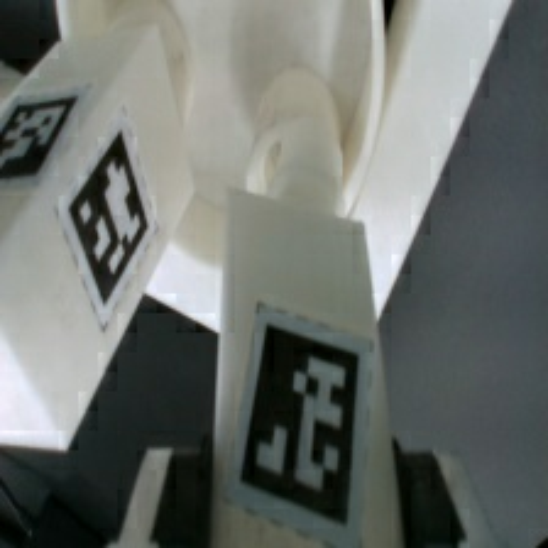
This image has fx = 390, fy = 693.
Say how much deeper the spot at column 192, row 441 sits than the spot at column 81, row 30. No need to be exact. Around 15 cm
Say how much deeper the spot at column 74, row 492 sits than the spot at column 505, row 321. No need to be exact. Around 17 cm
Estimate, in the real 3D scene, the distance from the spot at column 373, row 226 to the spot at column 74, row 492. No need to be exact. Around 33 cm
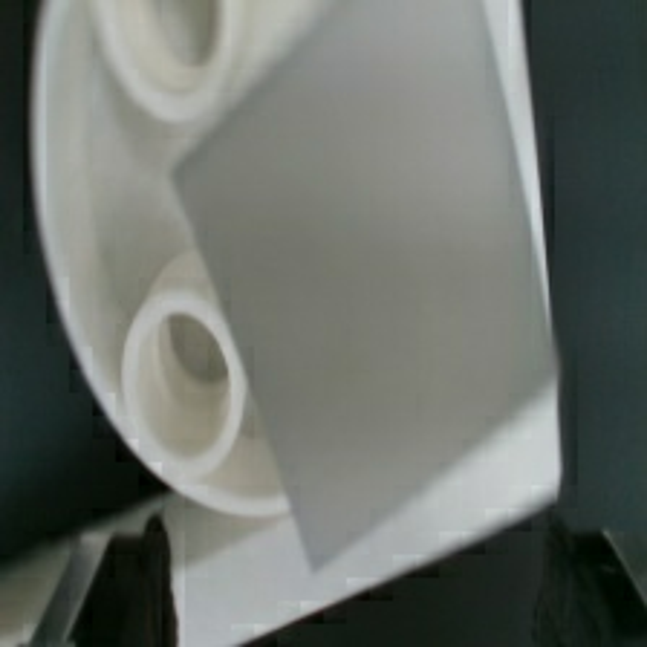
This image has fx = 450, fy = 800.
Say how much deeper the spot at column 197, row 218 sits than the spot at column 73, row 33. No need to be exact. Around 2 cm
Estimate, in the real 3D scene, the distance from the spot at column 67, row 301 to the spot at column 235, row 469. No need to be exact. Around 5 cm
